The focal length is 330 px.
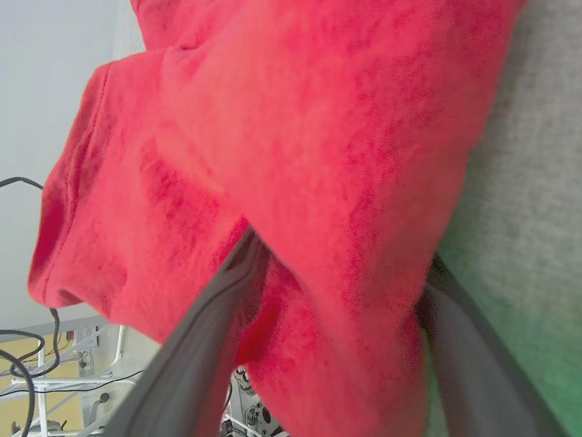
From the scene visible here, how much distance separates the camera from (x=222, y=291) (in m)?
0.08

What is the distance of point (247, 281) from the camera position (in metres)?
0.09

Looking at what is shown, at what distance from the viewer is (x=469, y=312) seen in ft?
0.22

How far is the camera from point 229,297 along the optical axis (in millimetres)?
79

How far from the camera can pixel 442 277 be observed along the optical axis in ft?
0.25

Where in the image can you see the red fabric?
[305, 106]

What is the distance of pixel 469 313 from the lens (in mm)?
67

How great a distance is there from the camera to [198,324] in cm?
7.2
